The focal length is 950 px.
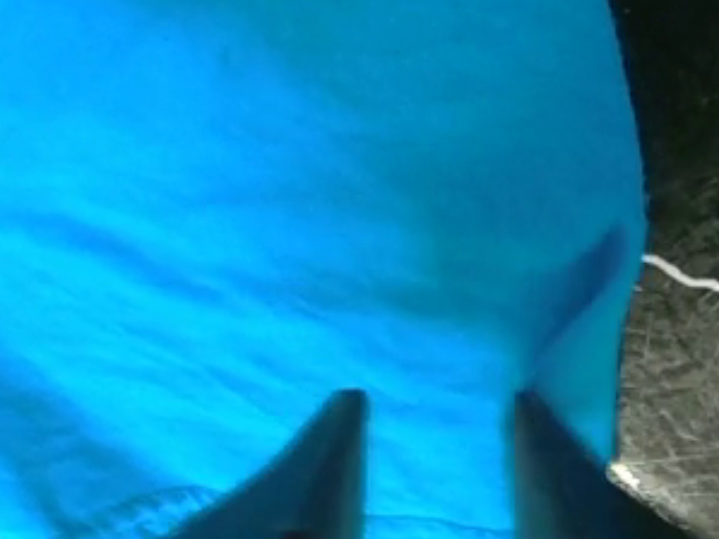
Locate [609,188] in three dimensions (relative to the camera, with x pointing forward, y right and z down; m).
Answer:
(0.126, 0.034, -0.011)

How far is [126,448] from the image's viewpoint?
205mm

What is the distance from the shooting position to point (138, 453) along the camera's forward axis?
0.674 feet

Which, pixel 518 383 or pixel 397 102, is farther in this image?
pixel 518 383

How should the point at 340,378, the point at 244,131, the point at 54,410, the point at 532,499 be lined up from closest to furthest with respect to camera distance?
1. the point at 532,499
2. the point at 244,131
3. the point at 340,378
4. the point at 54,410

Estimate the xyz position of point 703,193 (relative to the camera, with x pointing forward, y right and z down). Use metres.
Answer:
(0.123, 0.046, -0.010)

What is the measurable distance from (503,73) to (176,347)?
9.0cm

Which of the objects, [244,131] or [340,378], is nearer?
[244,131]

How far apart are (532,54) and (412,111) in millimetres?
19

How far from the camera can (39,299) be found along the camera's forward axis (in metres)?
0.18

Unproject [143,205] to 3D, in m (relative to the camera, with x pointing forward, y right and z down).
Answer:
(0.157, -0.035, -0.010)

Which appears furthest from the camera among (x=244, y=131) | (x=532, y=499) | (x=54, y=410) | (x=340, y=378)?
(x=54, y=410)

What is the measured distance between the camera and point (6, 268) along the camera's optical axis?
7.09 inches

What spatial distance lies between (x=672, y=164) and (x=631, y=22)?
21mm

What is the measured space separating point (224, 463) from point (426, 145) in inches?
3.88

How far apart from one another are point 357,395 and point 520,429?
0.03 meters

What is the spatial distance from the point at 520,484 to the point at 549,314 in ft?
0.10

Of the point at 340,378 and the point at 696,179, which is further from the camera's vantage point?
the point at 340,378

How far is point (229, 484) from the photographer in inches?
8.08

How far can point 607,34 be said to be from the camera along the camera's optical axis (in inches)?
4.42

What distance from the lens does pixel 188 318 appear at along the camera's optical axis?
173 millimetres

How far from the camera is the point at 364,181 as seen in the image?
0.14 m

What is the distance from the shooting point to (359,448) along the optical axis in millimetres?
124
